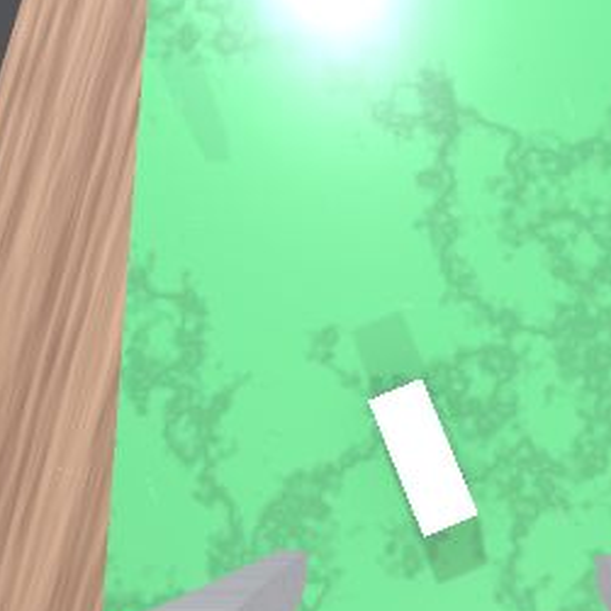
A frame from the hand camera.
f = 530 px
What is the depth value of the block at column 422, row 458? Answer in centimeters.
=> 18.9
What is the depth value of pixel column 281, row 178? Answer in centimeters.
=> 23.9
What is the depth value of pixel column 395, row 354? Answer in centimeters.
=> 21.6
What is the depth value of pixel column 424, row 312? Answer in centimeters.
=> 21.5
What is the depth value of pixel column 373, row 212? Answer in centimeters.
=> 22.7
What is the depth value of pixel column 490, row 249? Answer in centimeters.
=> 21.2
